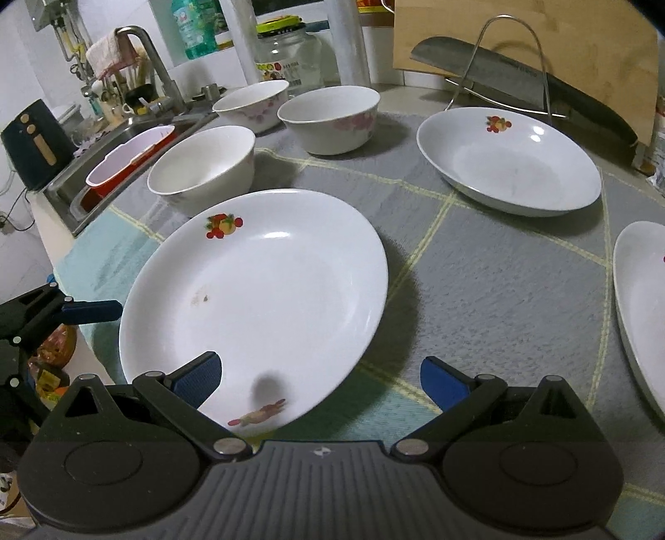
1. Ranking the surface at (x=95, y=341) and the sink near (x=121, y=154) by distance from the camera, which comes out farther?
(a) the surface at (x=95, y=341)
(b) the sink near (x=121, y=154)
b
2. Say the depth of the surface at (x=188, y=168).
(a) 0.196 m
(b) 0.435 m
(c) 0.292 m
c
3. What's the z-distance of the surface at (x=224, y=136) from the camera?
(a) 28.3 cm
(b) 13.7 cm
a
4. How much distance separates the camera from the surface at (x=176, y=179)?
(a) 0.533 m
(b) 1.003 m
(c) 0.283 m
c
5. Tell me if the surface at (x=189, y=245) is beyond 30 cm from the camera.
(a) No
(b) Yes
a
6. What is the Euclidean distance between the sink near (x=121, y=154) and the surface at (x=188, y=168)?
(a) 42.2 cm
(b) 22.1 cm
a
